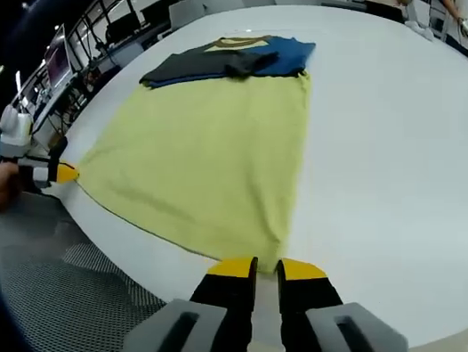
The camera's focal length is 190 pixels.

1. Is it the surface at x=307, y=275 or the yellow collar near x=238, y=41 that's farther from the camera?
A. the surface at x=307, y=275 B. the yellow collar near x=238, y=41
B.
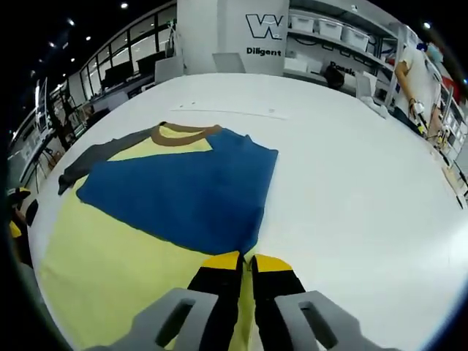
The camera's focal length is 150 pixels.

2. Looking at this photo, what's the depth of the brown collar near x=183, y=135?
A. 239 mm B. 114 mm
A.
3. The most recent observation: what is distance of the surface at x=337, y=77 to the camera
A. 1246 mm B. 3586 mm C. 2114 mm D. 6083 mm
A.
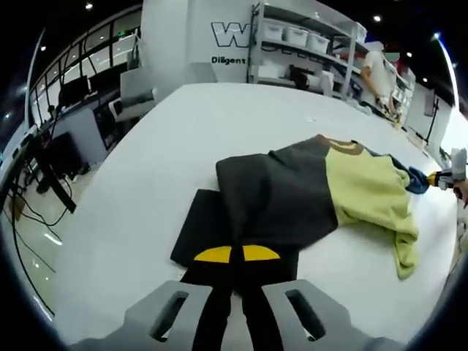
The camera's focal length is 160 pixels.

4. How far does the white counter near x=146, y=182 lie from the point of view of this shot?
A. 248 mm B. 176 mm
B.
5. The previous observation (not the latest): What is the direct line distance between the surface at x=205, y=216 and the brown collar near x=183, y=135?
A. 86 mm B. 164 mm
B.
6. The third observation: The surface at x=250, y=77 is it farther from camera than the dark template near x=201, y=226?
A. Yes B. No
A.
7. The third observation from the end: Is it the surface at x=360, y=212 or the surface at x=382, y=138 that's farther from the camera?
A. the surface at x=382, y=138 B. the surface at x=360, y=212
A.
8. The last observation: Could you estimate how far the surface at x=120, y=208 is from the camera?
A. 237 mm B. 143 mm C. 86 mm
B.
